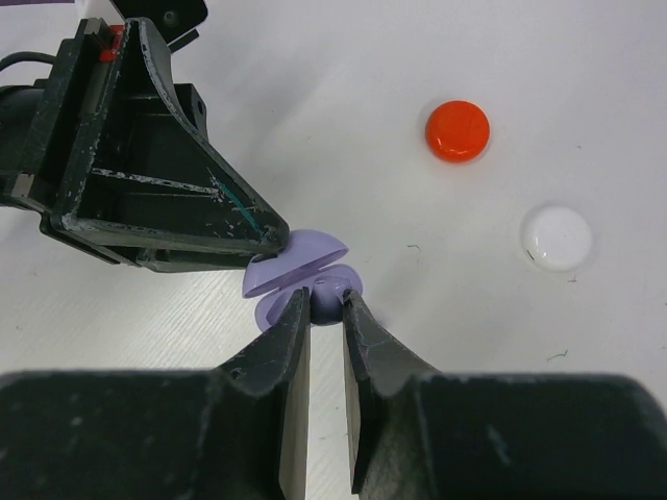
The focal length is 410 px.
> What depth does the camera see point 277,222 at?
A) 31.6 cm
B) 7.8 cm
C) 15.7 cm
C
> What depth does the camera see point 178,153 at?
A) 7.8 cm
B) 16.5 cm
B
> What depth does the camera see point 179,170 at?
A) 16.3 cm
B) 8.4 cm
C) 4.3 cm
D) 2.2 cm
A
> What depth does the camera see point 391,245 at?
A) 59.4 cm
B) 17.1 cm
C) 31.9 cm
C
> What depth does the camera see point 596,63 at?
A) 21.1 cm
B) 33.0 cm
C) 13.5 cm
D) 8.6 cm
B
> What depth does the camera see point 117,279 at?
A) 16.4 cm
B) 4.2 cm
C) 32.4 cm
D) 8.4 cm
C
